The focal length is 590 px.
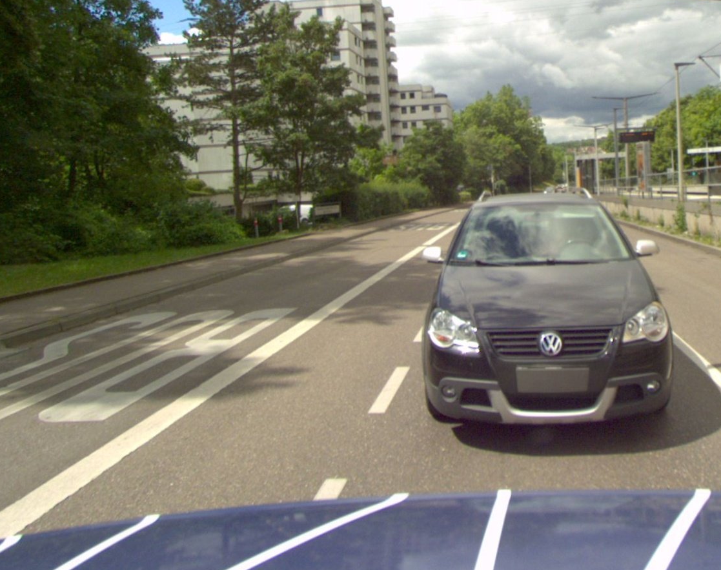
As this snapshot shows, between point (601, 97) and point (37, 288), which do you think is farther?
point (601, 97)

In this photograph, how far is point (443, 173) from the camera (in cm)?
4751

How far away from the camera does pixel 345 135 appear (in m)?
26.4

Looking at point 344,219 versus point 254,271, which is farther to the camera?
point 344,219

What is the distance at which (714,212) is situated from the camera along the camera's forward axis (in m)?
12.3

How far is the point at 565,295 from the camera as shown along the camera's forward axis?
3.81 metres

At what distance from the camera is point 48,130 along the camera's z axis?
17391 millimetres

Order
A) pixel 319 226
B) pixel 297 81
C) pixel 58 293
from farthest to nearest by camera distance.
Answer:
1. pixel 319 226
2. pixel 297 81
3. pixel 58 293

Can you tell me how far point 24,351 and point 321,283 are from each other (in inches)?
193

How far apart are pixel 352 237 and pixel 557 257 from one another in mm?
16723

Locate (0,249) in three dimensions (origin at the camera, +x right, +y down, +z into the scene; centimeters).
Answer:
(-830, -105, 1684)

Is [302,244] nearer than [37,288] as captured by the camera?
No

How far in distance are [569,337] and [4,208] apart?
19.0m

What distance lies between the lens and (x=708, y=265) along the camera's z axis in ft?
34.0

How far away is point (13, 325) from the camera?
9.25 metres

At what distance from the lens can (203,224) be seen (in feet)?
69.7

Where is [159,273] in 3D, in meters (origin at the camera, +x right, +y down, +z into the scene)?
(-3.97, -0.35, 13.86)

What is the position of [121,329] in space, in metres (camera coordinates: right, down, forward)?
(-3.00, 0.51, 9.03)

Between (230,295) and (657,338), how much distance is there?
8648mm

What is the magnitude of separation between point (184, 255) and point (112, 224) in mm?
5235

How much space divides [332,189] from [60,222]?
14068 millimetres

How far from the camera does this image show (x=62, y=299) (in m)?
11.1

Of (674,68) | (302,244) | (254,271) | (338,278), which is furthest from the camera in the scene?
(302,244)
